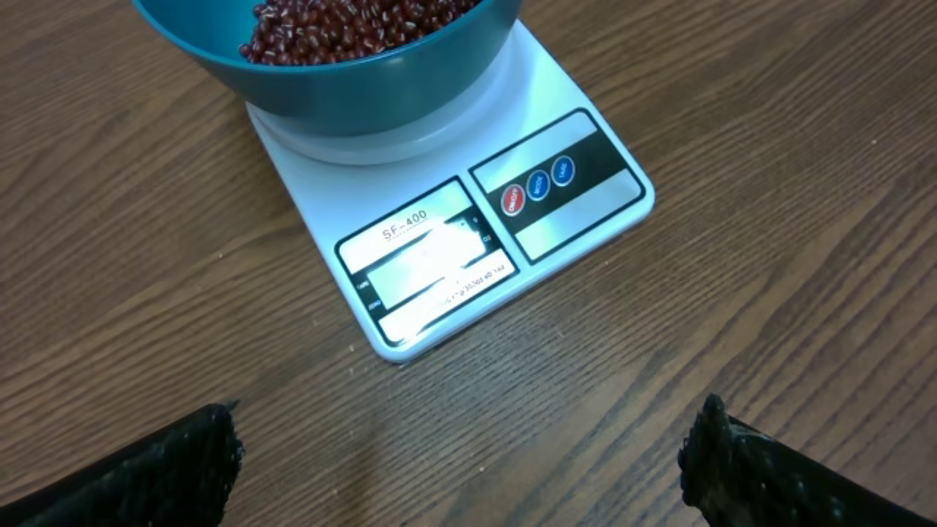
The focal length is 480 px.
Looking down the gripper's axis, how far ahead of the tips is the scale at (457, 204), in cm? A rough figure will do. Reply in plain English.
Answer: Roughly 15cm ahead of the tips.
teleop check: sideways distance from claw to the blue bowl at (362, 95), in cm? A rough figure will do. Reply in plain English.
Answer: My estimate is 4cm to the left.
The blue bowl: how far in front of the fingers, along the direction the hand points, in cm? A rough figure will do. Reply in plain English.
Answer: Around 11cm to go.
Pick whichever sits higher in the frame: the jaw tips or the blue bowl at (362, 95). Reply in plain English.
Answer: The blue bowl at (362, 95) is higher in the frame.
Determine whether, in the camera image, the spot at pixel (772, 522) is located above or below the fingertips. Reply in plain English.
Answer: The spot at pixel (772, 522) appears below the fingertips in the camera image.
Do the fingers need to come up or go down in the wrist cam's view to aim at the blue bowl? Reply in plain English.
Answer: Up, in the camera frame.
